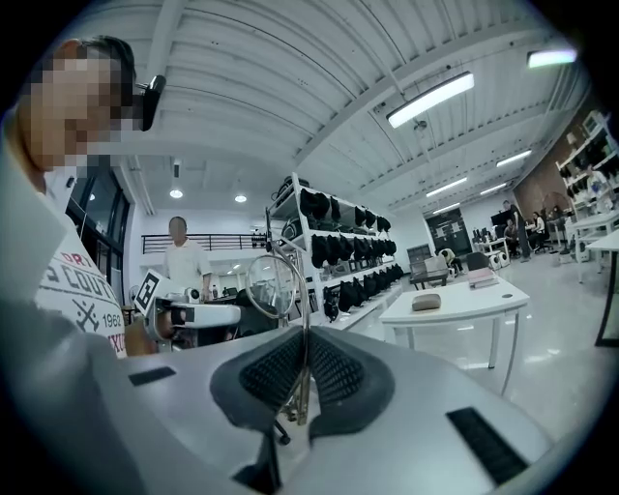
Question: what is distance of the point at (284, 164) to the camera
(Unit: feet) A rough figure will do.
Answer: 6

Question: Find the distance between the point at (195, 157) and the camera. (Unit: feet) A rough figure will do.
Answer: 5

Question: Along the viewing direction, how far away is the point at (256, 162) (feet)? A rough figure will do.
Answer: 7

